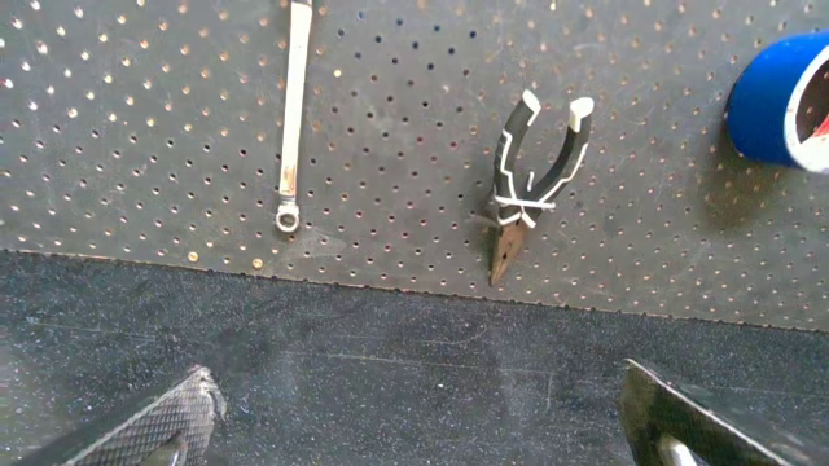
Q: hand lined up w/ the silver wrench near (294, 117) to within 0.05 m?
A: no
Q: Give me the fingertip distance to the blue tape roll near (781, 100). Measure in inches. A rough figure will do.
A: The gap is 13 in.
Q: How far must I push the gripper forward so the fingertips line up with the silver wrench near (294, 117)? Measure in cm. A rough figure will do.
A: That'd be 24 cm.
